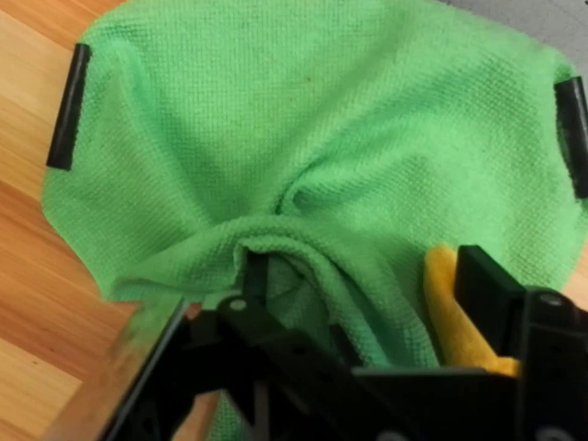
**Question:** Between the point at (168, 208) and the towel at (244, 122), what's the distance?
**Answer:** 44mm.

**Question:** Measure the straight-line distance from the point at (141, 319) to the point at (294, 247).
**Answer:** 63mm.

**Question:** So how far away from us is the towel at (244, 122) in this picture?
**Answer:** 172mm.

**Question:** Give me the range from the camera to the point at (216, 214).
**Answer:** 176mm.

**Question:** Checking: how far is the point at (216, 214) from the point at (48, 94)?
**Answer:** 79mm.

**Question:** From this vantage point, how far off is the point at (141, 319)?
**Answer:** 111mm.

